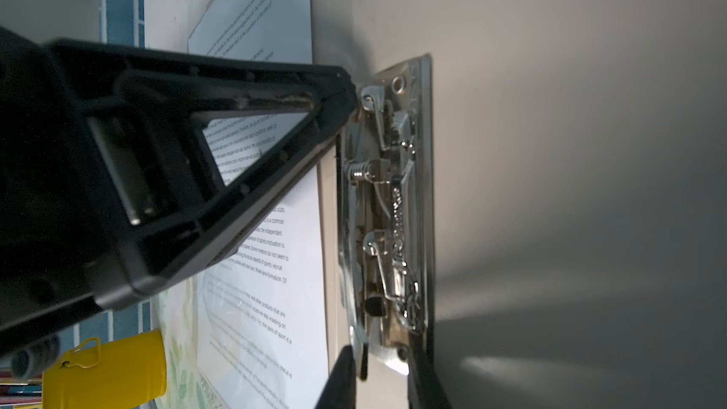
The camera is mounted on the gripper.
closer to camera: the metal clip or the paper at 261,294? Reply in plain English.
=> The metal clip, by the look of it.
The paper at 261,294 is how far from the metal clip at 386,164? (in centimeters) Reply in plain English.
=> The distance is about 13.4 cm.
Length of the metal clip (longest side)? (in centimeters) Reply in plain English.
=> It measures roughly 10.4 cm.
